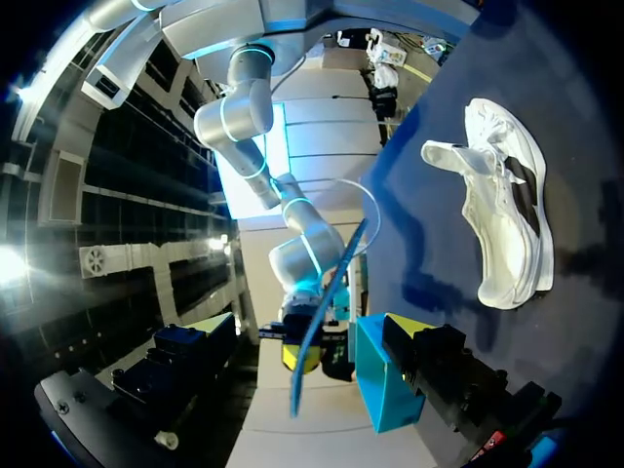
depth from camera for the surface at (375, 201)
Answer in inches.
Somewhere near 33.4 in.
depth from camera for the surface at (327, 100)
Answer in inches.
Somewhere near 83.5 in.
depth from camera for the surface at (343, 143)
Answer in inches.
Somewhere near 86.8 in.
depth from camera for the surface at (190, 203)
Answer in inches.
Somewhere near 163.8 in.
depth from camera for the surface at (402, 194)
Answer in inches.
Somewhere near 23.6 in.
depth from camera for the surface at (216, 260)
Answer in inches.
Somewhere near 197.6 in.
